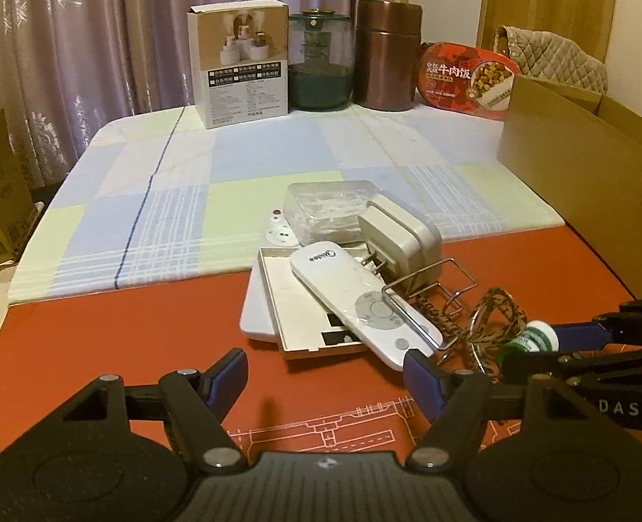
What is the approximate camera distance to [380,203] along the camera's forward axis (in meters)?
0.25

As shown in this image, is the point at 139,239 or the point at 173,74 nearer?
the point at 139,239

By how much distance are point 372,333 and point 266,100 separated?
0.43 meters

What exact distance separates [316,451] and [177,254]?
0.653ft

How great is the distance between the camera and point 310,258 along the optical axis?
0.25 meters

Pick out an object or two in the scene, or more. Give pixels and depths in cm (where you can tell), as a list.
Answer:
- brown canister (386, 55): 50.4 cm
- white carton (240, 60): 44.2 cm
- green glass jar (319, 60)
- clear plastic case (327, 203)
- flat white tray (288, 309): 22.6 cm
- white remote (364, 303): 21.3 cm

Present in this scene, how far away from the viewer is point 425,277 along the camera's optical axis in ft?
0.81

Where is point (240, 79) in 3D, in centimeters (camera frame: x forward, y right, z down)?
(46.1, -11.7, -26.2)

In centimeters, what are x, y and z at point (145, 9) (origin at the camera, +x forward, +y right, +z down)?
(93.1, -63.4, -90.5)

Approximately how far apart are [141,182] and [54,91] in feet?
4.16

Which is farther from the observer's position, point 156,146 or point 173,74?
point 173,74

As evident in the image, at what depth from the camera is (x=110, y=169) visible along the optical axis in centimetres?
40.8

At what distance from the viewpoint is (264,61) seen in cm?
45.8

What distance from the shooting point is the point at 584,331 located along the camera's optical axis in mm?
178

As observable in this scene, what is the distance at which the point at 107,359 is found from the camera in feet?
0.69

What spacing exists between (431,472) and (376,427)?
140mm

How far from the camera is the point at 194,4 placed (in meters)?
1.02

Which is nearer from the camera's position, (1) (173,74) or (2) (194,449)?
(2) (194,449)
